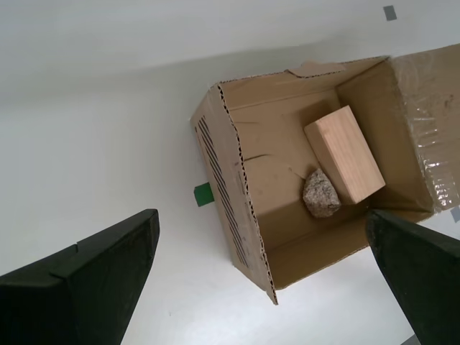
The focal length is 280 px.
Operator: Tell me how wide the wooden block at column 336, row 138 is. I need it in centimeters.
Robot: 6.7 centimeters
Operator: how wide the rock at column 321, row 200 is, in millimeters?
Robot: 42 millimeters
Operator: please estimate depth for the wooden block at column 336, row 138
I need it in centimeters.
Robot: 37.7 centimeters
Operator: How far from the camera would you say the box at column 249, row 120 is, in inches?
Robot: 15.0 inches
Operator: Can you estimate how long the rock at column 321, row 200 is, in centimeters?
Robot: 5.9 centimeters
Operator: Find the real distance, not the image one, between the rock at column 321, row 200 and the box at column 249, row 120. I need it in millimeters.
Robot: 146 millimeters
